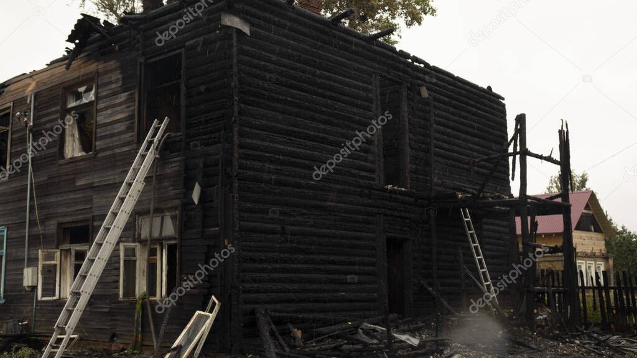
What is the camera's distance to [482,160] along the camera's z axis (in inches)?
696

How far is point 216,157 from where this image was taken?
42.0ft

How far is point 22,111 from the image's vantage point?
1800cm

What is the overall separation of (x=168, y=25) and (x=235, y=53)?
235 cm

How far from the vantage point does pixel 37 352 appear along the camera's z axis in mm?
14469

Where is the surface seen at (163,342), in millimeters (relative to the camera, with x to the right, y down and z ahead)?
(-3215, 3396, 12852)

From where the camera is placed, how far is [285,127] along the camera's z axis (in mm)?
13836

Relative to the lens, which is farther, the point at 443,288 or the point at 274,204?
the point at 443,288

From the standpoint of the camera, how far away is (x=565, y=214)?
55.8 ft

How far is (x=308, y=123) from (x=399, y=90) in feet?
13.8

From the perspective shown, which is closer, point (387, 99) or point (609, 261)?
point (387, 99)

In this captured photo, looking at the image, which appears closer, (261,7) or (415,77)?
(261,7)

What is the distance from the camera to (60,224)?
16.0m

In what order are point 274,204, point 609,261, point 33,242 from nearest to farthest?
1. point 274,204
2. point 33,242
3. point 609,261

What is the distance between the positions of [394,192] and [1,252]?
37.1ft

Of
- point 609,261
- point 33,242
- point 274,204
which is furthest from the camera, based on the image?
point 609,261

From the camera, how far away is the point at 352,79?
15.9 metres

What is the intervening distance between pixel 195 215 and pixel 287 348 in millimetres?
3412

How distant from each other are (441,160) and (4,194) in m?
12.9

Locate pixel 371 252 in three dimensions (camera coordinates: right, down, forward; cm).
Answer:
(132, 183, 1546)

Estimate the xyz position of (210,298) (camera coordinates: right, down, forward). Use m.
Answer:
(-2.16, 2.39, 12.39)

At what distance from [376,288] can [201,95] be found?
636 centimetres

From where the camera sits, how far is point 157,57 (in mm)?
14484
